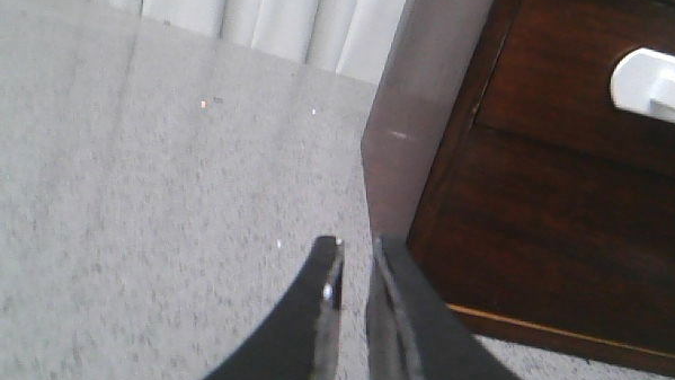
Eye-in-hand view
### Estimate the camera's range to the drawer at (577,24). A rough figure will do.
264 millimeters.

### Shift needed to aim at the drawer at (577,24), excluding any forward motion? A rough figure will do.
Right by 105 millimeters, up by 20 millimeters.

